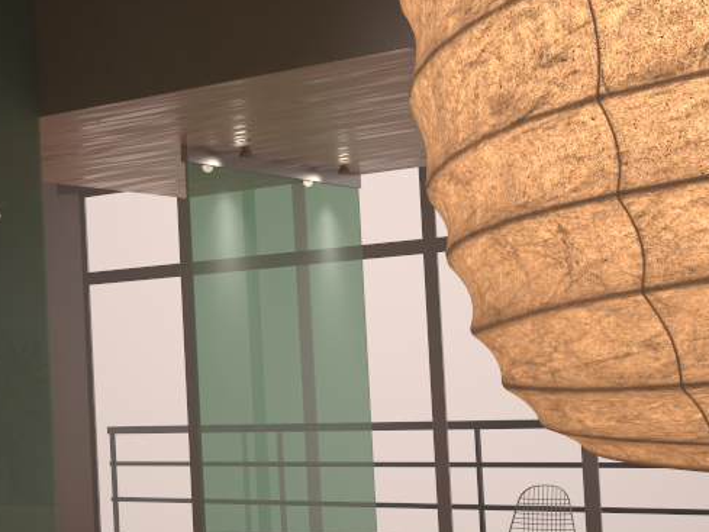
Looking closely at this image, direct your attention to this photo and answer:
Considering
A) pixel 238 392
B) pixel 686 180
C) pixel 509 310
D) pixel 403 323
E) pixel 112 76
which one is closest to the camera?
pixel 686 180

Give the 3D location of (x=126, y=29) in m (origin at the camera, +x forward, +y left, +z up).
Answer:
(4.07, 0.72, 0.75)

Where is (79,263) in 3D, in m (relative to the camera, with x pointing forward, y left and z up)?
(10.06, 2.17, 0.02)

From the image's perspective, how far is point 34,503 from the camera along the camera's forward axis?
4092mm

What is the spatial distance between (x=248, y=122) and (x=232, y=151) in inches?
25.6

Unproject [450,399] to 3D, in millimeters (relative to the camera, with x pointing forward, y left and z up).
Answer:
(8353, -625, -873)

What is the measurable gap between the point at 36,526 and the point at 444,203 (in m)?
3.90

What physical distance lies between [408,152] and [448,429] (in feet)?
10.7

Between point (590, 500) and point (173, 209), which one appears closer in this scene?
point (590, 500)

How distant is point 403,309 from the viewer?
8551 mm

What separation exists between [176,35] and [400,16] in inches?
31.1

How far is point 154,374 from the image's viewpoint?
9628 mm

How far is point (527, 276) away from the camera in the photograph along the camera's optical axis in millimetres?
387

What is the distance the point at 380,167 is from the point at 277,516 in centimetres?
167

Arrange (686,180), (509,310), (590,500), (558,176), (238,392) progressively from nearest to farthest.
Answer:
(686,180), (558,176), (509,310), (238,392), (590,500)

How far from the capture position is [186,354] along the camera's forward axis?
9.47 metres

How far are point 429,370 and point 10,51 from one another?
4.76 metres

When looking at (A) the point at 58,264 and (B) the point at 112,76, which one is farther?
(A) the point at 58,264

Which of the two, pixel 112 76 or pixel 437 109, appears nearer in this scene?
pixel 437 109

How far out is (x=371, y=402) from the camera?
866 cm

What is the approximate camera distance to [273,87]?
399 cm

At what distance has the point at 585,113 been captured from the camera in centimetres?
34

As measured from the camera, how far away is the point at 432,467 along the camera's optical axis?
8403 millimetres
